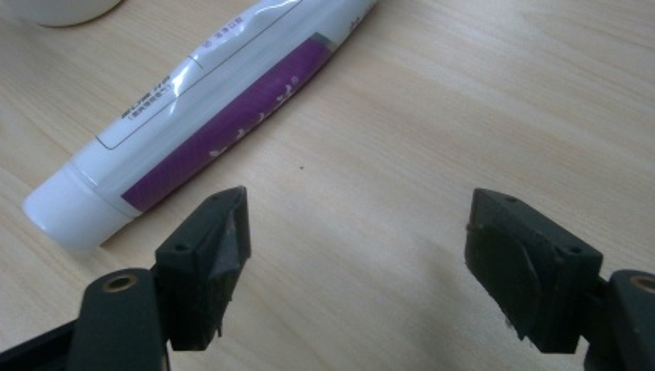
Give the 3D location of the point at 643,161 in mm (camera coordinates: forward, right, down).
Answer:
(137, 130, -10)

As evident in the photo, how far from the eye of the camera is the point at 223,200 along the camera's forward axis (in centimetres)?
8.6

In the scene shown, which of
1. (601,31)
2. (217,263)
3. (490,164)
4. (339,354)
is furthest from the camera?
(601,31)

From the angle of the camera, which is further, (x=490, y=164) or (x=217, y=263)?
(x=490, y=164)

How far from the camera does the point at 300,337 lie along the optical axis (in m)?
0.118

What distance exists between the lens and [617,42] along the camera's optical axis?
16.2 centimetres

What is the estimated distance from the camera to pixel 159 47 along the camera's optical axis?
17.8cm

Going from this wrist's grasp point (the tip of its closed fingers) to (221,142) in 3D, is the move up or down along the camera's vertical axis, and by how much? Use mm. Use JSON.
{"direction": "up", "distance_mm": 24}

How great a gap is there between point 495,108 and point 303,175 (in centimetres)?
9.1

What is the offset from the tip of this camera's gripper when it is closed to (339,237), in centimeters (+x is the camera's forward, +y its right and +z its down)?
(1.9, -0.4, 1.4)

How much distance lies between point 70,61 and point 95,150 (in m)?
0.095

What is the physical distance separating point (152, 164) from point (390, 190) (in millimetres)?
93

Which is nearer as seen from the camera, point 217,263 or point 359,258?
point 217,263

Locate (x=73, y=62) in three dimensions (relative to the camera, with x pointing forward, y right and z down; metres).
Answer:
(0.178, -0.135, -0.065)

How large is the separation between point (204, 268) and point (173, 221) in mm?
82

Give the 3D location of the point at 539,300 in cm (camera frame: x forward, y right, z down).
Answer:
(6.7, 4.3, 2.3)

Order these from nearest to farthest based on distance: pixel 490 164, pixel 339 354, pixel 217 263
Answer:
pixel 217 263 → pixel 339 354 → pixel 490 164

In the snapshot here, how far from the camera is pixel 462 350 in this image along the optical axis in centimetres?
11.3

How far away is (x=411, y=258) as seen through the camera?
0.126 m

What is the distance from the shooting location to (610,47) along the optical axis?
161 mm

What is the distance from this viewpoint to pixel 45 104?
0.549 feet

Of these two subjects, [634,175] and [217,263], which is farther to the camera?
[634,175]

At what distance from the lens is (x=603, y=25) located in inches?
6.57

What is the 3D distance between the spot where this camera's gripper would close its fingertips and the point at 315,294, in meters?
0.038

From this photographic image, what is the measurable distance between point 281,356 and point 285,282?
0.082 feet

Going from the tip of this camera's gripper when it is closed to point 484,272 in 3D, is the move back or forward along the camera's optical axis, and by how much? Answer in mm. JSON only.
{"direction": "back", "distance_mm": 27}

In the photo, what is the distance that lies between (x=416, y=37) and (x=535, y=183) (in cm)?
9.1
